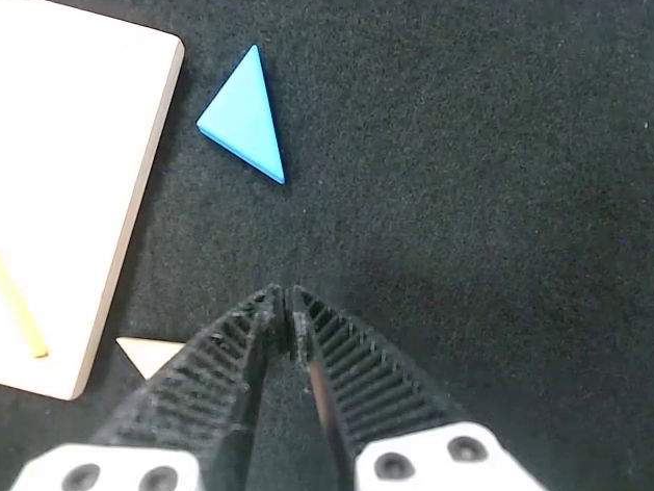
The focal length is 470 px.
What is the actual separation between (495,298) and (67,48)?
0.166 metres

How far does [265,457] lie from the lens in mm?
151

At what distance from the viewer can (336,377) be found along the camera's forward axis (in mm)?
100

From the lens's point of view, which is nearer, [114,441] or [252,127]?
[114,441]

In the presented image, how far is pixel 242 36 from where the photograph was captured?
165 mm

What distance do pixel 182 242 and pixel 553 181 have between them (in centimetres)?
13.0

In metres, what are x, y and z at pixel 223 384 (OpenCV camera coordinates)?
(-0.021, 0.028, 0.095)

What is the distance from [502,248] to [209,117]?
108mm

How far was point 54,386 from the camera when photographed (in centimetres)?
14.4

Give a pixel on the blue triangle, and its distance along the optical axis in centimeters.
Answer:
[243,118], 15.4 centimeters

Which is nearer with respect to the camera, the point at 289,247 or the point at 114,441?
the point at 114,441

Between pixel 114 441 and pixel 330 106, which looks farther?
pixel 330 106

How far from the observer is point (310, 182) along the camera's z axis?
16.1cm

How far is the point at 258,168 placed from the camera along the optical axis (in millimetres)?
156

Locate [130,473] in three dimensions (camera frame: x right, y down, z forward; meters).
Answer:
(-0.030, 0.035, 0.072)

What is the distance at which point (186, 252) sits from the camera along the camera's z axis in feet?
0.513

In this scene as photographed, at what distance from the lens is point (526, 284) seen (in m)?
0.163

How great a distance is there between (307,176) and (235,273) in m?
0.041
